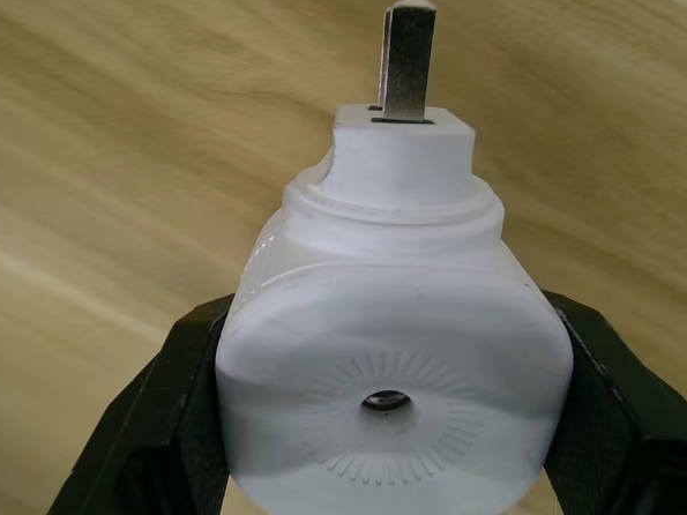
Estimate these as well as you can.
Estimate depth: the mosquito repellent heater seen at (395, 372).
approximately 6.8 cm
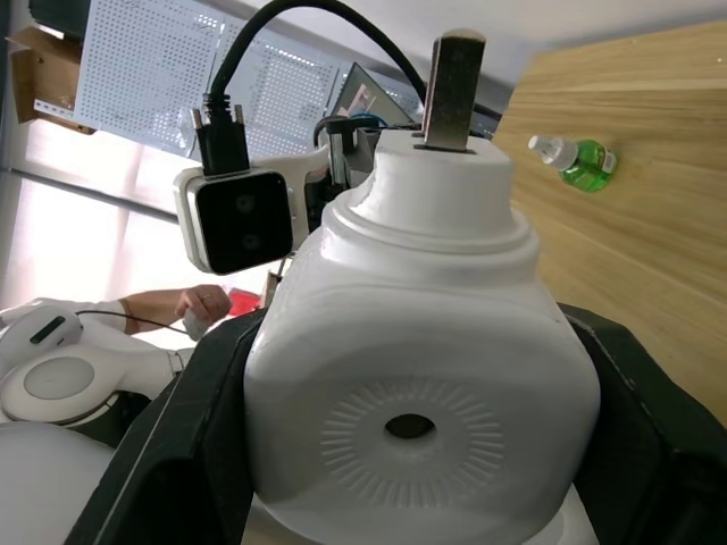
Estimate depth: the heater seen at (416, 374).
approximately 6.6 cm
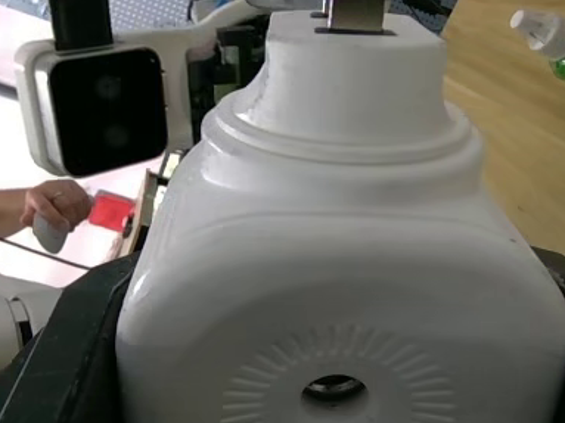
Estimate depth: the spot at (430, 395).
approximately 7.1 cm
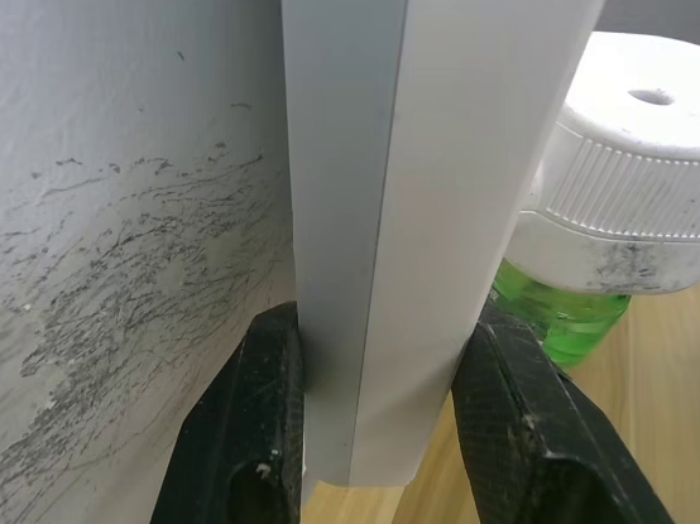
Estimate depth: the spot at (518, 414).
approximately 6.3 cm
